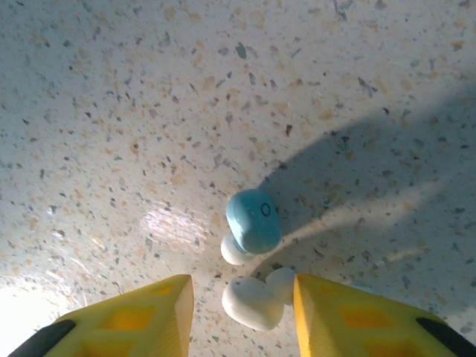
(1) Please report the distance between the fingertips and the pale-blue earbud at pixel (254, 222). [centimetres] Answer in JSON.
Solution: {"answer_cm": 2.3}
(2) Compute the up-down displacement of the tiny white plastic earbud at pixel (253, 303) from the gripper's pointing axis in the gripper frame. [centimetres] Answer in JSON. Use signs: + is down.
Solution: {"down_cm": 0.7}
